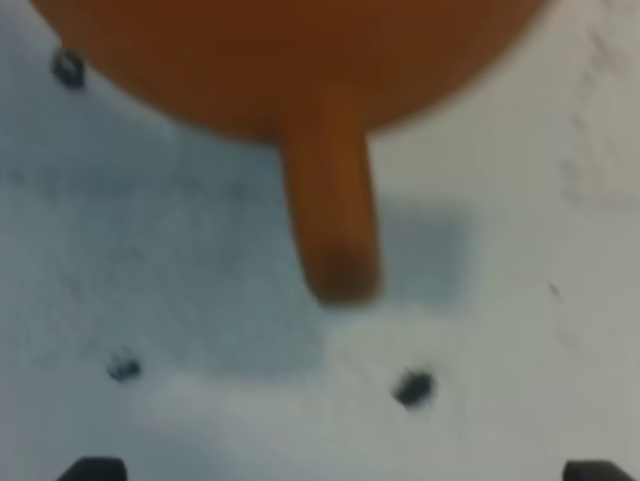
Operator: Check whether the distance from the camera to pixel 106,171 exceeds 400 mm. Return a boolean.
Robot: False
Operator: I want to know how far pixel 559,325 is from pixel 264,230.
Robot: 63 mm.
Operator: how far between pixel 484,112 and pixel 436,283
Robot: 36 mm.
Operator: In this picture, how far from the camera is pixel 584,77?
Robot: 178 mm.
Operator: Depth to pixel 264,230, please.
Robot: 198 mm.
